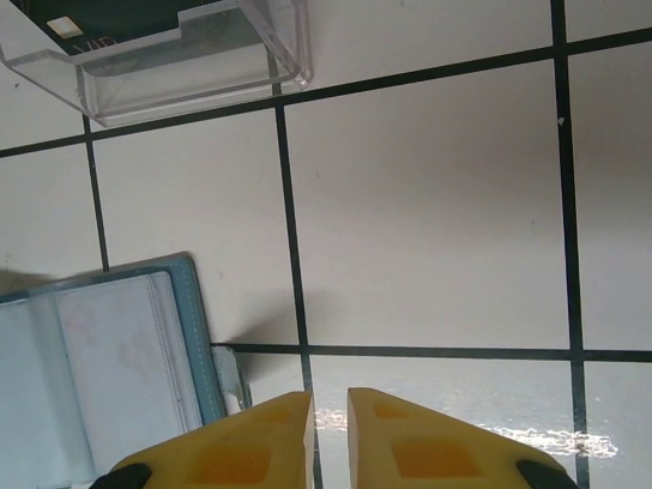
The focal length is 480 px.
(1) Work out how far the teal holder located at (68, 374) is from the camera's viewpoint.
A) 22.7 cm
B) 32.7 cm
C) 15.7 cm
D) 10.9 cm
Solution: A
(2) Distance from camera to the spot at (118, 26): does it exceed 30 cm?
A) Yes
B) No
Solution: B
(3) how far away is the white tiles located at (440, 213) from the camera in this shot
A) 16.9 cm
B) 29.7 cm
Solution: A
